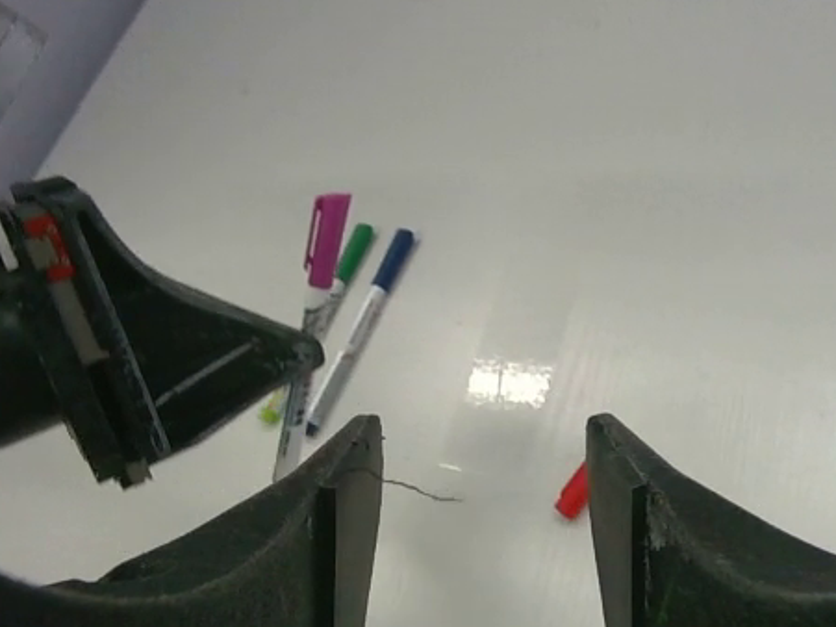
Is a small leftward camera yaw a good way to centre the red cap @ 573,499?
no
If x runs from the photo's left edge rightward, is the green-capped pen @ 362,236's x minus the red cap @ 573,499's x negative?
yes
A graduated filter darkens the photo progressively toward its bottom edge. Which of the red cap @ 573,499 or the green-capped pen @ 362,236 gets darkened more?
the red cap
